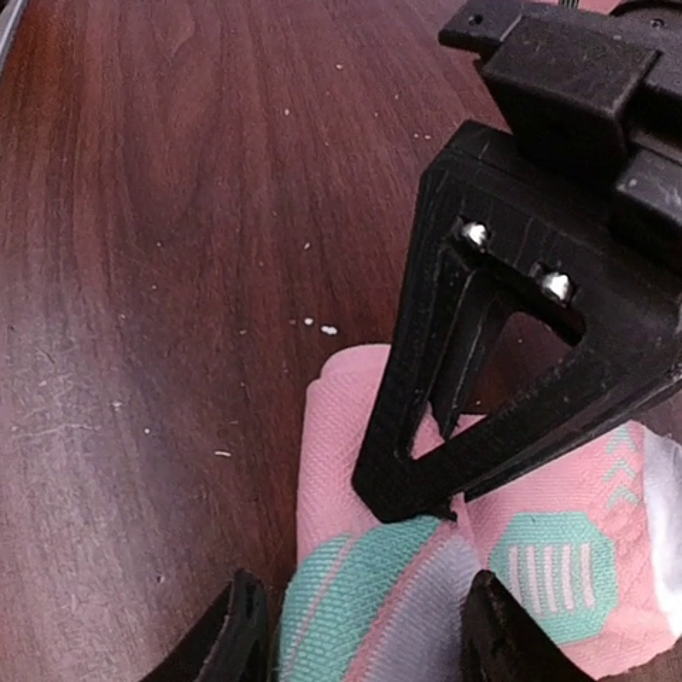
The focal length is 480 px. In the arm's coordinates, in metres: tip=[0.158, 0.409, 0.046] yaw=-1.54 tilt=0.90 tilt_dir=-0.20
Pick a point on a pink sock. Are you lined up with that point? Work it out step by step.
Pink sock: at (603, 543)
Going straight down, the gripper lands at: (364, 595)
Gap right in the image ≈ 0.090 m
Gap up in the image ≈ 0.005 m
Image right, in the arm's axes = (cos(yaw), sin(yaw)) = (cos(-1.54), sin(-1.54)) = (0.031, -1.000)
Image up, in the arm's axes = (-sin(yaw), cos(yaw)) = (1.000, 0.031)
Move = gap right × image right + gap up × image up = 0.090 × (0.031, -1.000) + 0.005 × (1.000, 0.031) = (0.008, -0.090) m
Target = tip + move = (0.158, 0.409) + (0.008, -0.090) = (0.166, 0.319) m
Length of the move = √(0.008² + (-0.090)²) = 0.090 m
Lined up (within 0.02 m)? 0.090 ≥ 0.02, so no
